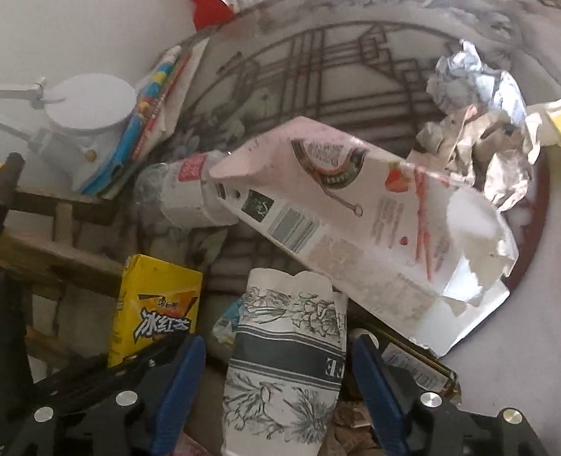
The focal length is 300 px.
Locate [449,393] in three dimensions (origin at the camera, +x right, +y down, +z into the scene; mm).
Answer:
(80, 74, 107)

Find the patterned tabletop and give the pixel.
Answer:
[546, 401]

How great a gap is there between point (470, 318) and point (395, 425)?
6.7cm

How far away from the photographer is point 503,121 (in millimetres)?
129

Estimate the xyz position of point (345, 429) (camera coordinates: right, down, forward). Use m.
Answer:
(0.029, 0.087, 0.106)

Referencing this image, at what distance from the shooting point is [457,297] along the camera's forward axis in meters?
0.104

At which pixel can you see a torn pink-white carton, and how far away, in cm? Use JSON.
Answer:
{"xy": [356, 211], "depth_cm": 13.1}

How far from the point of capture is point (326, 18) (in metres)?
0.343

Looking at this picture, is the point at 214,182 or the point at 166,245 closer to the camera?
the point at 214,182

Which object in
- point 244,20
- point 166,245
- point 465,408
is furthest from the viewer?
point 244,20

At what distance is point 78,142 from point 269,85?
29.5cm

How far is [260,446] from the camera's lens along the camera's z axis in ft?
0.283

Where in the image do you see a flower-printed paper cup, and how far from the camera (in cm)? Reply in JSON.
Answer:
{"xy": [288, 309], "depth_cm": 11.7}

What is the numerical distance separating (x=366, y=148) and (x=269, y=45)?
330mm

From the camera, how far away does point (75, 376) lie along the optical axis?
96 mm

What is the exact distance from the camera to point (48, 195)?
28.1 cm

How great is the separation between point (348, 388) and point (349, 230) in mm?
71

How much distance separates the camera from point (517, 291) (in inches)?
5.37

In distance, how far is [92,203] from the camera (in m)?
0.350

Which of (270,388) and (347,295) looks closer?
(270,388)
